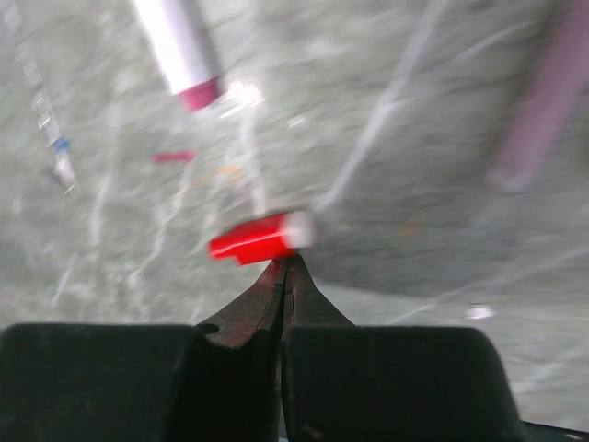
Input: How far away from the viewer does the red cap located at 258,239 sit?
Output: It's about 5.4 inches away.
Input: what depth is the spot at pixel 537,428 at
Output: It's about 7.3 inches away.
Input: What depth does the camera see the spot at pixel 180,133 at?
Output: Approximately 5.0 inches.
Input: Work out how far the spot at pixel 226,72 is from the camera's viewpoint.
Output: 4.4 inches from the camera.
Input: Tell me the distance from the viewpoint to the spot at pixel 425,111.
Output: Estimated at 4.3 inches.
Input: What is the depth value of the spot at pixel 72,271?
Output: I'd say 7.0 inches.
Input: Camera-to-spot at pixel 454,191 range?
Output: Estimated at 4.8 inches.
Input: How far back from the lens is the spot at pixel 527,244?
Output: It's roughly 5.1 inches from the lens.
